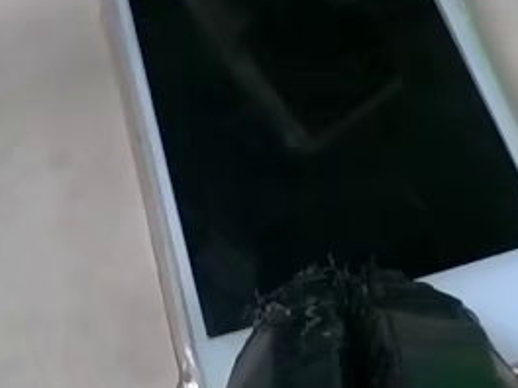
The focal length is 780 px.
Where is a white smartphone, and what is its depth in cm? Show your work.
Location: (318, 108)
Edge pixels: (137, 139), (488, 66)
Size in pixels = sqrt((488 - 137)^2 + (139 - 66)^2) = 359 px
Actual size ≈ 5.6 cm
Distance = focal length * actual size / size in pixels = 780 * 5.6 / 359 = 12.2 cm
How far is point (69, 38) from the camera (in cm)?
13.6
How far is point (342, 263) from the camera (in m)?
0.110
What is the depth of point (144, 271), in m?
0.117
